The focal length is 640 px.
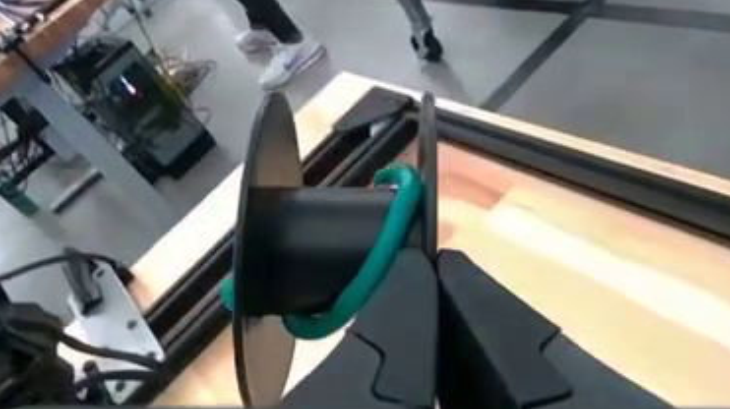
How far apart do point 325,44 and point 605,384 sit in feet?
8.979

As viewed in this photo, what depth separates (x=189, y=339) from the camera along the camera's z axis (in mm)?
505

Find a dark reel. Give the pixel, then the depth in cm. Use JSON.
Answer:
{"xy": [274, 246], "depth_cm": 11.7}

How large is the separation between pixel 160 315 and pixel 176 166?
6.728 feet

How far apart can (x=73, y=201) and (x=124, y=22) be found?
2.107m

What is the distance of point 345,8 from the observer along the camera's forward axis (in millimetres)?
2852

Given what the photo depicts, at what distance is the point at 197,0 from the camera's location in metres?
4.092

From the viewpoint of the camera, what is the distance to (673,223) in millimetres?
377

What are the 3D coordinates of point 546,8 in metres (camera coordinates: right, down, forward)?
(0.599, -0.648, 2.062)

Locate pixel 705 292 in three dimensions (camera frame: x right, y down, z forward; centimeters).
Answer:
(18.3, 4.7, 34.1)

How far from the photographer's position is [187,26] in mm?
3826

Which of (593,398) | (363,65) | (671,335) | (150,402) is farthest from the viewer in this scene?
(363,65)

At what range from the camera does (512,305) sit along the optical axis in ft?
0.269

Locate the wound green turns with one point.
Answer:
(394, 223)

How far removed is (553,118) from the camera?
1690 mm

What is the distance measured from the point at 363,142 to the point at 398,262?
47.6 centimetres

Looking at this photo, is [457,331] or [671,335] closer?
[457,331]

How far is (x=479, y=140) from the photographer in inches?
19.82

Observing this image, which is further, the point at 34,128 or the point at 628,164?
the point at 34,128
